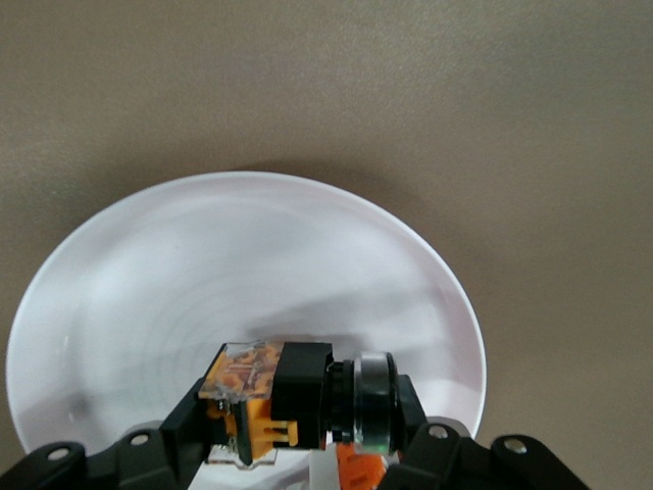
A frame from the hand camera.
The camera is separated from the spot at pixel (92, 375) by 6.5 inches.
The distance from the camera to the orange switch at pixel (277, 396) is 5.0 inches.
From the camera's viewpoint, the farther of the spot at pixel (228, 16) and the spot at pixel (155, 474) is the spot at pixel (228, 16).
